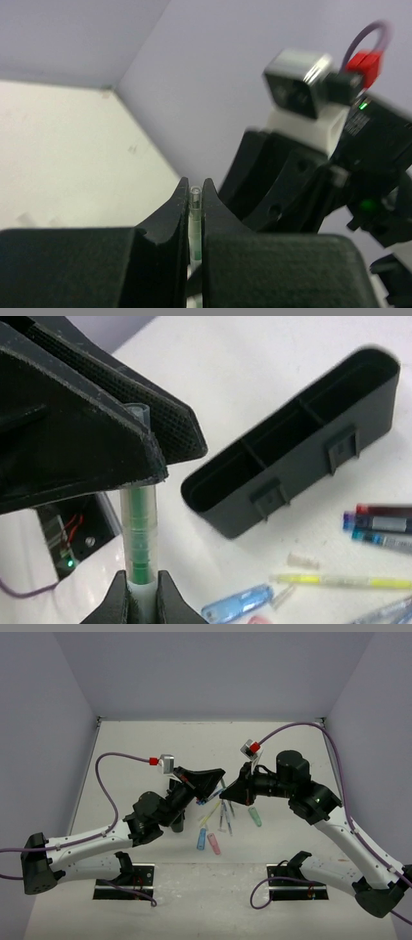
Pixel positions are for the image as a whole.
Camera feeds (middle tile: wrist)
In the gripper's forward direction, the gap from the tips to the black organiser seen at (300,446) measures 21.1 cm.
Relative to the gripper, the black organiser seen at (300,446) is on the right.
